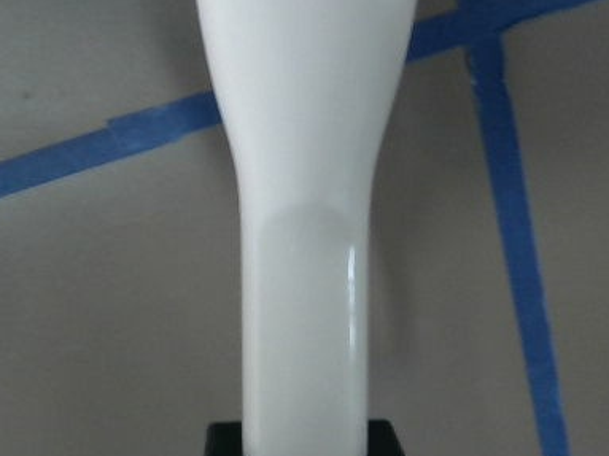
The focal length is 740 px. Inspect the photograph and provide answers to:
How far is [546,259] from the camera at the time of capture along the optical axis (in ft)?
0.77

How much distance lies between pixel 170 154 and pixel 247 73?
0.07 meters

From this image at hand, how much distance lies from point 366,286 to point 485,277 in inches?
4.02

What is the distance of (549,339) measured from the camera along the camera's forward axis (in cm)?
24.9

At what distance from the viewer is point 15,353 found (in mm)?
221

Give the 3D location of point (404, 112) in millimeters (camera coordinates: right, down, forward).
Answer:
(27, -32, 204)

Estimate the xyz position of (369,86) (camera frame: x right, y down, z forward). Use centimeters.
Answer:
(1.2, -2.6, 13.4)

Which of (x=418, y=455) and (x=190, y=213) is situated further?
(x=418, y=455)

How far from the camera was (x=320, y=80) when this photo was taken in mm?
129

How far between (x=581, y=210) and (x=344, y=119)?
12.3 centimetres

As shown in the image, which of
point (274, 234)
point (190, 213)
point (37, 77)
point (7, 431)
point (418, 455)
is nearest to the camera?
point (274, 234)

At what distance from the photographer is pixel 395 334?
0.24 meters

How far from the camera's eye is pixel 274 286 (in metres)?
0.14

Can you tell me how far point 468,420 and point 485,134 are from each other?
10.5 cm

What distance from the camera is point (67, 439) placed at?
240 millimetres

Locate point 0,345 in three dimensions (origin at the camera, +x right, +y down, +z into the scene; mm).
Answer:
(-92, 36, 219)

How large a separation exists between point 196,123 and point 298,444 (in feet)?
0.31

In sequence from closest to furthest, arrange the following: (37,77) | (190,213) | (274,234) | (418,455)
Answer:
(274,234) → (37,77) → (190,213) → (418,455)

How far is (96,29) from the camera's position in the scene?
0.18 metres

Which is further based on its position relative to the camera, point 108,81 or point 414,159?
point 414,159

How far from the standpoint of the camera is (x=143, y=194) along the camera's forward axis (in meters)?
0.20

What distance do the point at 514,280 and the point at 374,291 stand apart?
44mm

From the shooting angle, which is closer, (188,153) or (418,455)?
(188,153)
